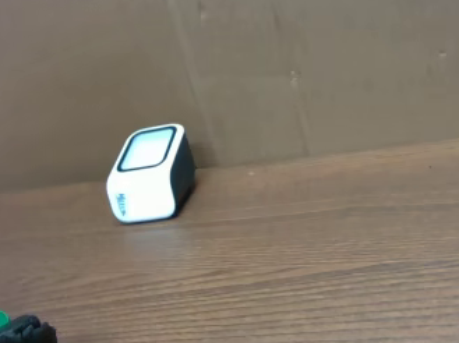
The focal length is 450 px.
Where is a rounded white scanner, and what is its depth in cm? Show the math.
Location: (152, 174)
Endpoints: (107, 182), (194, 166)
Apparent size = √((194 − 107)² + (182 − 166)²) = 88 px
Actual size ≈ 11.7 cm
Depth = focal length × actual size / apparent size = 450 × 11.7 / 88 = 59.8 cm
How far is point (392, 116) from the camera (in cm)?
60.8
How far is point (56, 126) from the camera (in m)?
0.763
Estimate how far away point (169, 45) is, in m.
0.639
